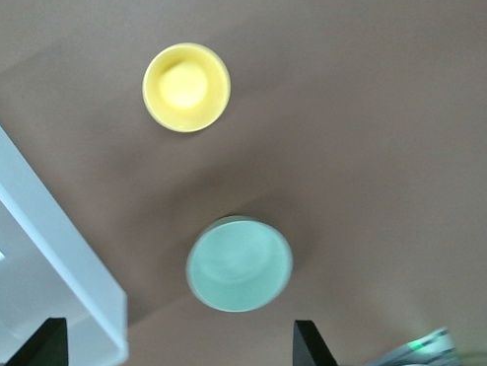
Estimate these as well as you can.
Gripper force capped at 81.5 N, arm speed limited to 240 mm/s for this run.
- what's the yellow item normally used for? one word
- Serving
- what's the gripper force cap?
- 81.5 N
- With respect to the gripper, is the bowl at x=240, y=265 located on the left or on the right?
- Going by the photo, right.
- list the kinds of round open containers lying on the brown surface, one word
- Bowls
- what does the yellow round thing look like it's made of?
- It looks like it's made of plastic.
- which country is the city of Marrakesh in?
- Marrakesh is in Morocco.
